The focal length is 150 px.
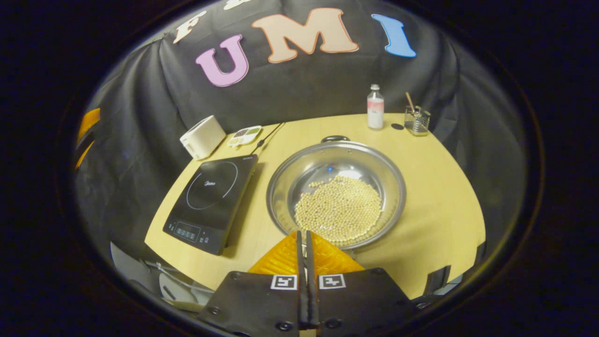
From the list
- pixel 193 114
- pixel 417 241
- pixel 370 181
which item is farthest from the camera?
pixel 193 114

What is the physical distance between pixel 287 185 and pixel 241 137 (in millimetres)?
463

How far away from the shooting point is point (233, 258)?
0.837 ft

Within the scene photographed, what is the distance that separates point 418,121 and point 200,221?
2.438 ft

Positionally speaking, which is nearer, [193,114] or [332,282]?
[332,282]

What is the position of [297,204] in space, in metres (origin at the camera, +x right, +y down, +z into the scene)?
(-0.004, 0.081, 0.325)

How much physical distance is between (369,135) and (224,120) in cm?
68.4

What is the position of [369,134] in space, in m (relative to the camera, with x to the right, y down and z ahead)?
(0.258, -0.159, 0.497)

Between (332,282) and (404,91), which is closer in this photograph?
(332,282)

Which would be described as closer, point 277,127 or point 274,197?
point 274,197

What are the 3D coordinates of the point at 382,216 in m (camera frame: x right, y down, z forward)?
(0.154, 0.093, 0.239)

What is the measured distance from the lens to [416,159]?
0.353 meters

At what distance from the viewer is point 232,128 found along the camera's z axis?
0.715m

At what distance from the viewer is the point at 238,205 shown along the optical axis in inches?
12.59

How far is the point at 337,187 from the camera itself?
0.335m

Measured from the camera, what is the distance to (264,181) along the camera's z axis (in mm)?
428

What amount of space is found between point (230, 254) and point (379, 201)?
0.346 meters

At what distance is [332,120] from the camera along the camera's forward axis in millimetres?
635

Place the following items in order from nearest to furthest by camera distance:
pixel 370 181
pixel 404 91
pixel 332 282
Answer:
pixel 332 282 < pixel 370 181 < pixel 404 91

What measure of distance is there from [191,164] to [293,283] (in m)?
0.792

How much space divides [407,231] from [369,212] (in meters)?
0.099

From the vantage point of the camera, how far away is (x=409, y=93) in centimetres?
45.9

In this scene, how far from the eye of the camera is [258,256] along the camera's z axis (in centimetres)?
25.3
